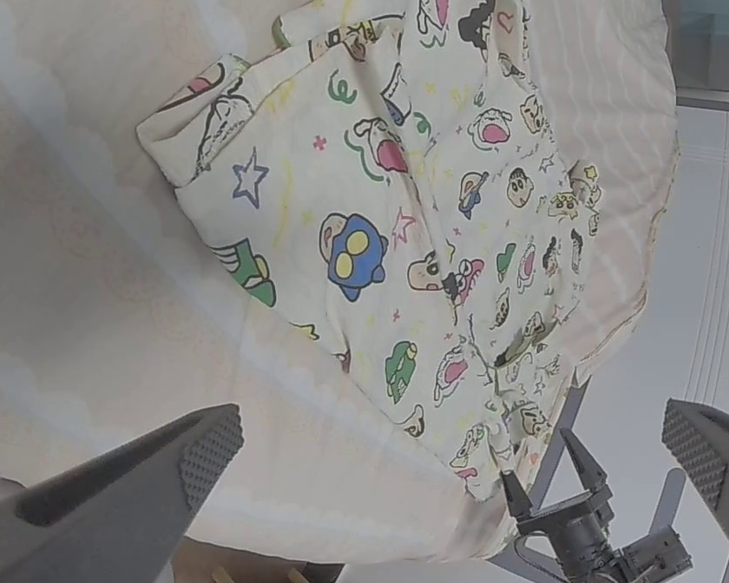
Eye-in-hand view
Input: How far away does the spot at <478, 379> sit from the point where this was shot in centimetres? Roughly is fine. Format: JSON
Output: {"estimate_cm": 42}
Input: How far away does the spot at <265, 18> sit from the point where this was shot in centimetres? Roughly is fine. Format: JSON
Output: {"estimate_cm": 18}
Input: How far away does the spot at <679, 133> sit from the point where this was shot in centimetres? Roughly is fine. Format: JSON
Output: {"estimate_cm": 110}
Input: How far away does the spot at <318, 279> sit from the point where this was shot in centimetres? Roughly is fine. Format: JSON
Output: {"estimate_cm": 24}
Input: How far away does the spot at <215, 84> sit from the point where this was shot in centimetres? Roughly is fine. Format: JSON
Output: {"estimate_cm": 16}
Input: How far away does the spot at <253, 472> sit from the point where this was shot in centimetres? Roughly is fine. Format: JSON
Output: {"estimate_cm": 26}
